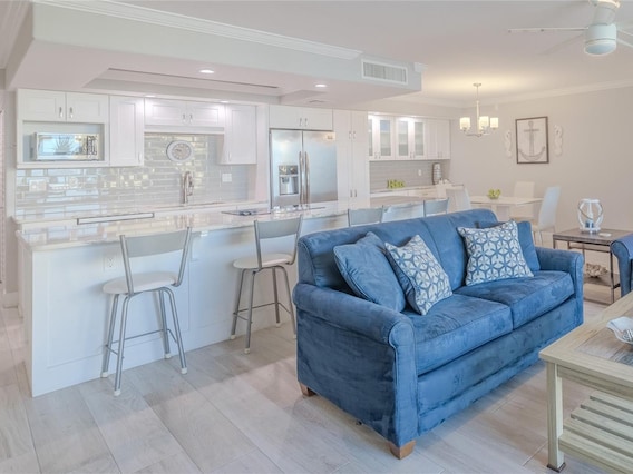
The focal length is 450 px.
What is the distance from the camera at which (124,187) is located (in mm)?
5348

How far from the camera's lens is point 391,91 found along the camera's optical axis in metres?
5.06

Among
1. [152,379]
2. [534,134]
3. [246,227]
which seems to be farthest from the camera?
[534,134]

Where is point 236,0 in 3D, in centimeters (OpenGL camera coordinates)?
(-55, 164, -312)

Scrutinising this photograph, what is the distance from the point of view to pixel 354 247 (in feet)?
8.14

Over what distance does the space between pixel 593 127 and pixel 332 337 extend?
21.0 ft

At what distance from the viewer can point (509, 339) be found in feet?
8.29

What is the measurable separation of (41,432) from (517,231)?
3322mm

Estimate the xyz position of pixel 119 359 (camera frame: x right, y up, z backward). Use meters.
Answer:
(-1.19, -0.74, -2.73)

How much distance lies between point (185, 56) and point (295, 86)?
1427 millimetres

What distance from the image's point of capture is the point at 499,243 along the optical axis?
3149 mm

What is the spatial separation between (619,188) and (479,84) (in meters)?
2.59

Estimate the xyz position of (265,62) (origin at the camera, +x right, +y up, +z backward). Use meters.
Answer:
(-0.44, 1.51, -3.90)

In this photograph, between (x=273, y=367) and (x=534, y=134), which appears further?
(x=534, y=134)

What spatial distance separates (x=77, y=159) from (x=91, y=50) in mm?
1978

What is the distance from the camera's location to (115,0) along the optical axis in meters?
3.06

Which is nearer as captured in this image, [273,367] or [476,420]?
[476,420]

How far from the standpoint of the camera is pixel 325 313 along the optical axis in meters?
2.28

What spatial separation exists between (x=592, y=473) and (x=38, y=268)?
306cm

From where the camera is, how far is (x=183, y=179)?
226 inches

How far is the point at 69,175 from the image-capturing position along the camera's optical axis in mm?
4985

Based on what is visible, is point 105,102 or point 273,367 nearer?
point 273,367

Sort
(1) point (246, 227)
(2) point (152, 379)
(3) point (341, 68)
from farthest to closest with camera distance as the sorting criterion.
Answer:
1. (3) point (341, 68)
2. (1) point (246, 227)
3. (2) point (152, 379)
